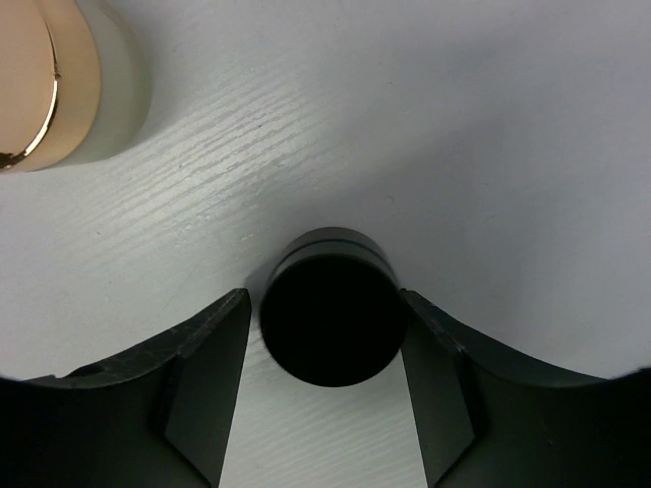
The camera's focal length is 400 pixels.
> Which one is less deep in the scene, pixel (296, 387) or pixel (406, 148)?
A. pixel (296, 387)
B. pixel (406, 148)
B. pixel (406, 148)
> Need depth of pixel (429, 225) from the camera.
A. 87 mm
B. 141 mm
B. 141 mm
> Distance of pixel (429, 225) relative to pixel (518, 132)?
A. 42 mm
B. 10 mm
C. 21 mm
A. 42 mm
